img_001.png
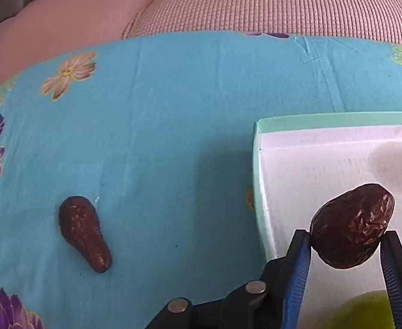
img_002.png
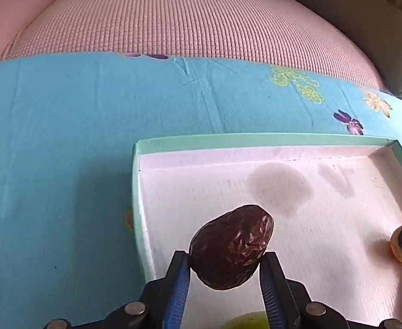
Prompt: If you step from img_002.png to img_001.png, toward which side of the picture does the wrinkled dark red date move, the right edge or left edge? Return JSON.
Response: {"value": "right edge"}

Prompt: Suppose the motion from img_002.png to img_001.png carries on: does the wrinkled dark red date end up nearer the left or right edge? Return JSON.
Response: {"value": "right"}

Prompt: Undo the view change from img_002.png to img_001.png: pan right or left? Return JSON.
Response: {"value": "right"}

